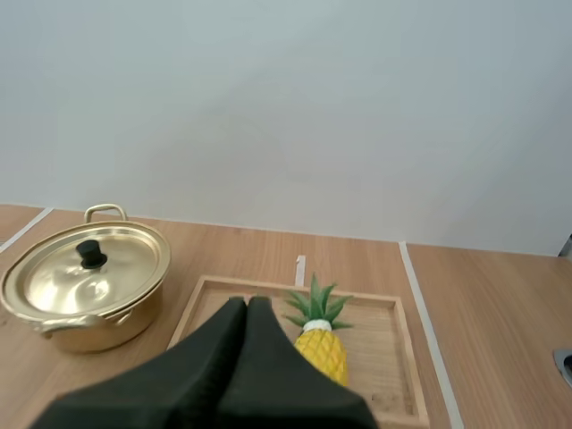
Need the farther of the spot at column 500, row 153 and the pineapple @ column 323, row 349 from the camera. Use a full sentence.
Of the spot at column 500, row 153 and the pineapple @ column 323, row 349, the one farther from the camera is the spot at column 500, row 153.
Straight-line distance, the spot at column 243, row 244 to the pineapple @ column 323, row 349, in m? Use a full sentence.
As the crow flies, the spot at column 243, row 244 to the pineapple @ column 323, row 349 is 0.264 metres.
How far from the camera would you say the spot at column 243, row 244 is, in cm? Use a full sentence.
The spot at column 243, row 244 has a depth from the camera of 55.1 centimetres.
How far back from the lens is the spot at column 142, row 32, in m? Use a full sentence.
Measured from the camera, the spot at column 142, row 32 is 0.431 metres away.
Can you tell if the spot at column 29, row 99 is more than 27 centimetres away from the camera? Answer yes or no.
Yes.
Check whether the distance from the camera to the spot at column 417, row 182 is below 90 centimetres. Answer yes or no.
Yes.
